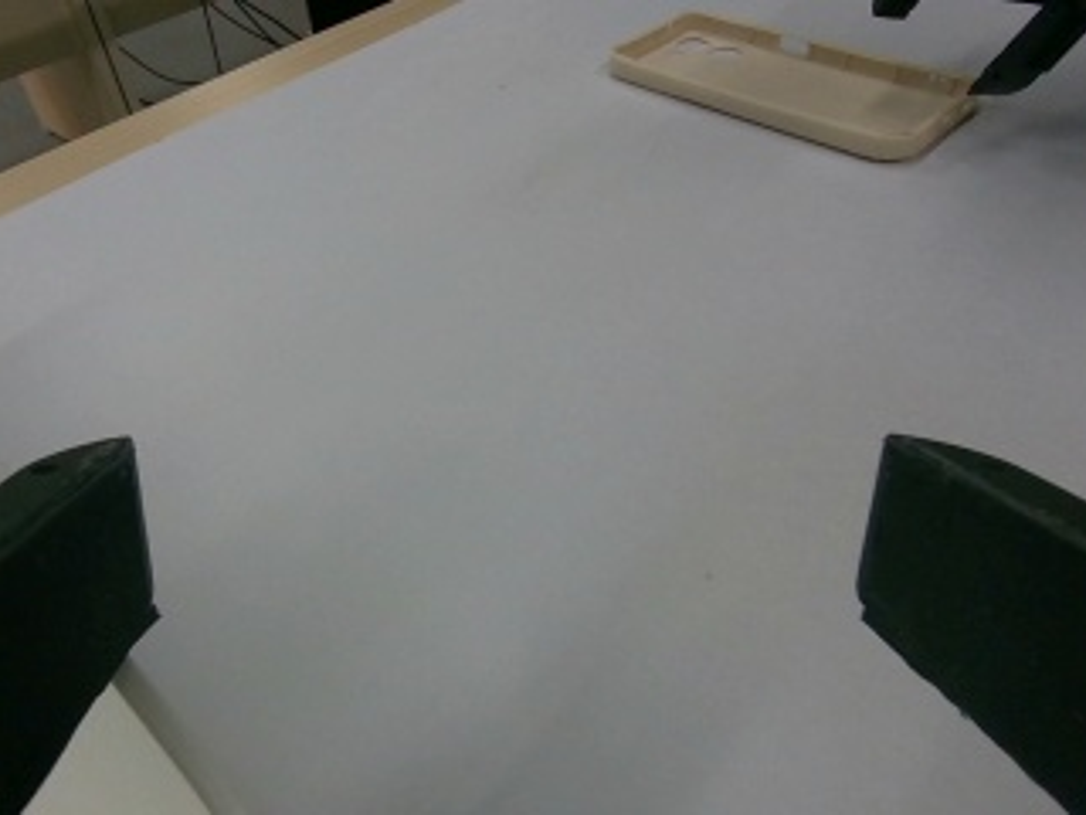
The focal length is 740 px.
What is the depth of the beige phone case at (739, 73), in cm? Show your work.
Physical size ≈ 17.6 cm
Endpoints: (622, 45), (954, 127)
Size in pixels = √((954 − 622)² + (127 − 45)²) = 342 px
Depth = focal length × physical size / size in pixels = 740 × 17.6 / 342 = 38.1 cm
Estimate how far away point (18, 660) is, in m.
0.064
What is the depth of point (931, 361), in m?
0.246
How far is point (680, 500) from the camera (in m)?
0.214
